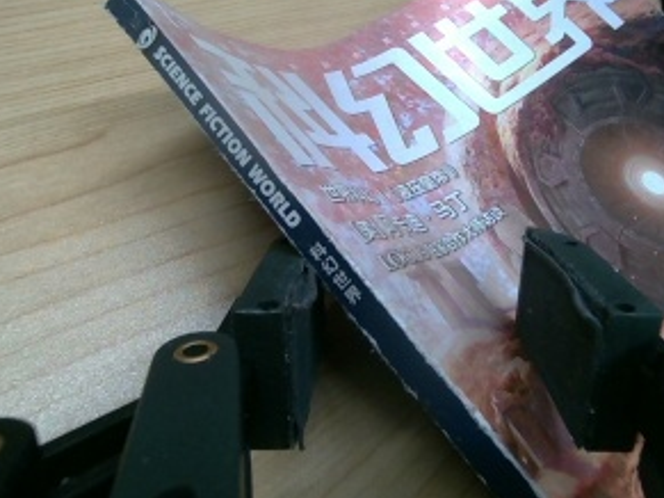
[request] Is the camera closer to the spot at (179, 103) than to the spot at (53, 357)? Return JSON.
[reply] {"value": false}
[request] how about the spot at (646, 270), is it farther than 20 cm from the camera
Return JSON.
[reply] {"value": false}
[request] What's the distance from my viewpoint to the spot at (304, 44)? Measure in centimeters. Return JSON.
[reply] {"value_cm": 16.9}
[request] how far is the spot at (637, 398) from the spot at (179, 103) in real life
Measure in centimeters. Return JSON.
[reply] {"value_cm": 13.0}
